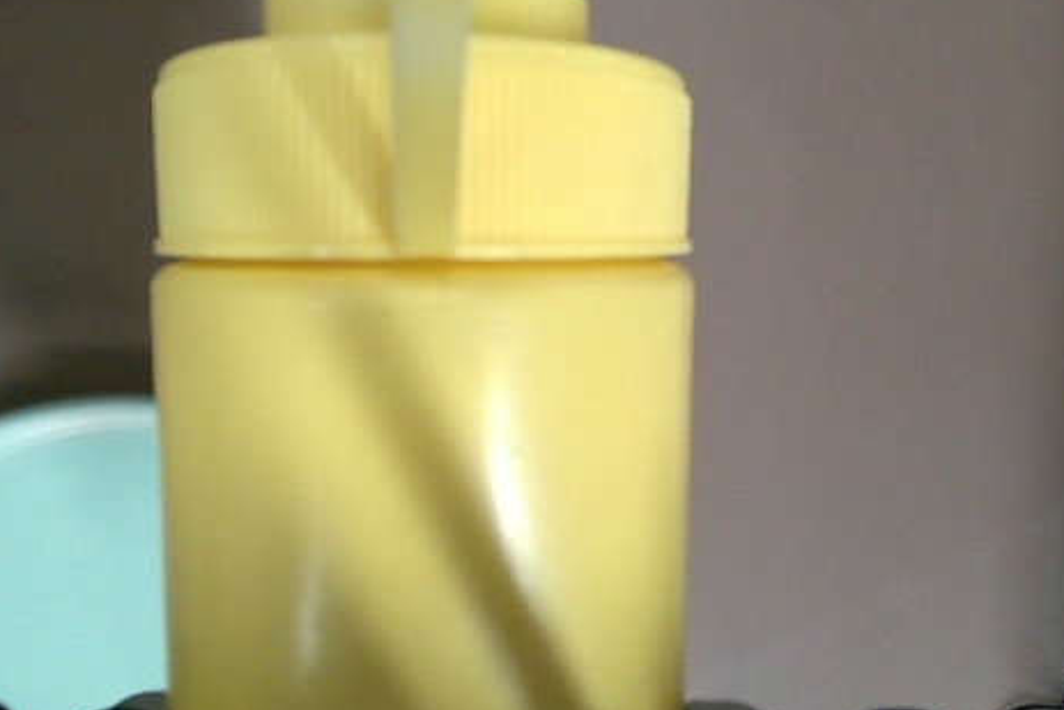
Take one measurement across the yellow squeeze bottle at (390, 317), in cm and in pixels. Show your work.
Physical span ≈ 5.2 cm
Edge pixels: (155, 317), (690, 317)
Span in pixels = 690 − 155 = 535 px
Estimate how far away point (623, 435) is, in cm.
8.2
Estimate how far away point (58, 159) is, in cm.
26.7
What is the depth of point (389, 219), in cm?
7.3
